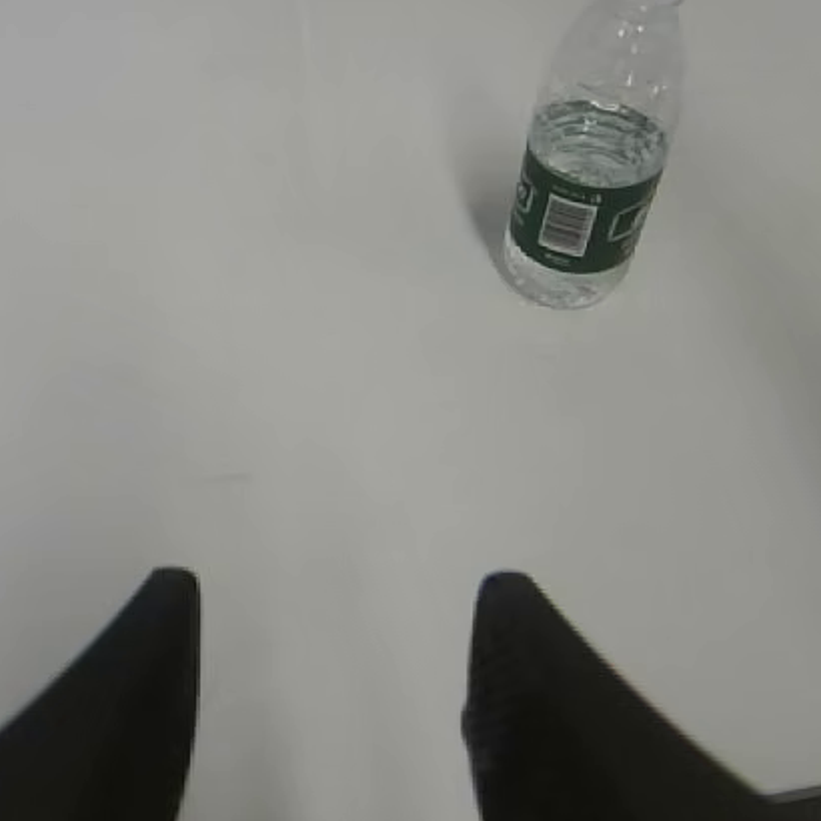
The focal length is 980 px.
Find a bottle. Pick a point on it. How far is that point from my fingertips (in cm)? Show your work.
Where the fingertips would meet: at (349, 648), depth ≈ 12.0 cm
Bottle: at (591, 151), depth ≈ 38.6 cm
Forward = object depth - fingertip depth = 38.6 - 12.0 = 26.6 cm
Right of the fingertips ≈ 10.1 cm
Down from the fingertips ≈ -11.6 cm
Distance = sqrt(forward^2 + right^2 + down^2) = sqrt(26.6^2 + 10.1^2 + (-11.6)^2) = 30.7 cm
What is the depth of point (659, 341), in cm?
43.9
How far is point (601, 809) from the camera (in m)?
0.074
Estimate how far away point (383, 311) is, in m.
0.455
